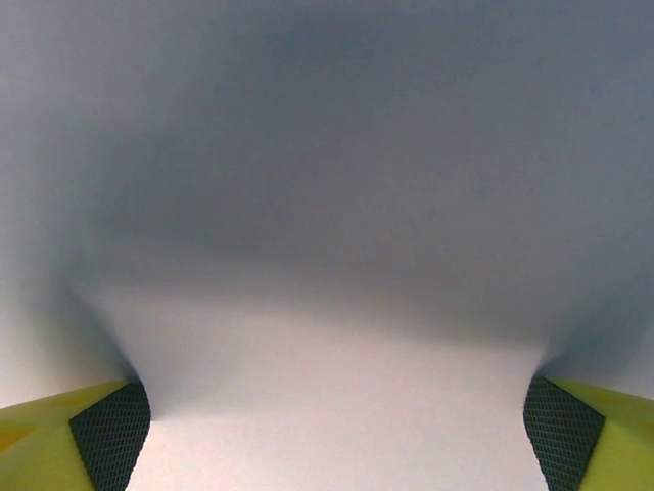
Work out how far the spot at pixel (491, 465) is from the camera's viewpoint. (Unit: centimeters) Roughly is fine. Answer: It's about 11 centimeters away.
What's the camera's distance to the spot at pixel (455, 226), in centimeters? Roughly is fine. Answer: 7 centimeters.
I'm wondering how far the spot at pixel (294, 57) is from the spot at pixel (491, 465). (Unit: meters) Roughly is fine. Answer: I'd say 0.11 meters.
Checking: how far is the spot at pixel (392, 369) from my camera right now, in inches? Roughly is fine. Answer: Roughly 4 inches.
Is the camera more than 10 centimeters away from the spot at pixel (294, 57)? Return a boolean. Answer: false
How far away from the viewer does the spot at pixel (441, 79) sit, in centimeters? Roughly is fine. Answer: Roughly 6 centimeters.
